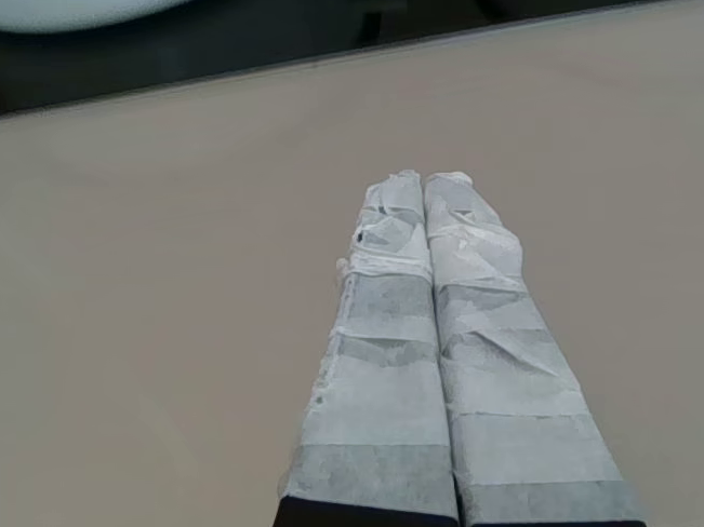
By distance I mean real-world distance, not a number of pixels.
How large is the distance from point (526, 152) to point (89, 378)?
0.677 ft

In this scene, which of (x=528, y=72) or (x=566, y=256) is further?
(x=528, y=72)

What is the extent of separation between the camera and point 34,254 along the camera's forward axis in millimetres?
325

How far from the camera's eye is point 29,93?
41.1cm

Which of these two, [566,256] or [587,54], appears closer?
[566,256]

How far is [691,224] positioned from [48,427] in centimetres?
25.7

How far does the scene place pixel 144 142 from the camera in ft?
1.193

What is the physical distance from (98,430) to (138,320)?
4.8 cm

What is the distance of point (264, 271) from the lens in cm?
29.3

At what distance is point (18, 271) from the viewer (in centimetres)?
32.0

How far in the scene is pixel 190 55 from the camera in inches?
16.04

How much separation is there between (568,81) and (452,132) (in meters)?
0.064

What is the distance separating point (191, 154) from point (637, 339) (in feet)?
0.734

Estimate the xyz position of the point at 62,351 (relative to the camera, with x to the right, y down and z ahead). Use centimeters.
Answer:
(-11.7, 3.5, 28.6)

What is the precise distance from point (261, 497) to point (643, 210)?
0.602ft

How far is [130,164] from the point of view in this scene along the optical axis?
13.95 inches

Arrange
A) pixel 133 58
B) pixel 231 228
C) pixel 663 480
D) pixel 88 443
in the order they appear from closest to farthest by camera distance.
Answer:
pixel 663 480 → pixel 88 443 → pixel 231 228 → pixel 133 58

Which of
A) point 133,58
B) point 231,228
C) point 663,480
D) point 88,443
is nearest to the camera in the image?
point 663,480

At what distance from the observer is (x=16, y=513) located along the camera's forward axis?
0.802 ft

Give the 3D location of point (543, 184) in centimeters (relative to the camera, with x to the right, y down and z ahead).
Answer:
(8.2, -3.4, 29.8)

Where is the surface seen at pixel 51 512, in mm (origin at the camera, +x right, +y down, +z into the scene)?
(-102, 85, 242)

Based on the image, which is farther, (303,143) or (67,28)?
(67,28)

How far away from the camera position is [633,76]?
33.2cm
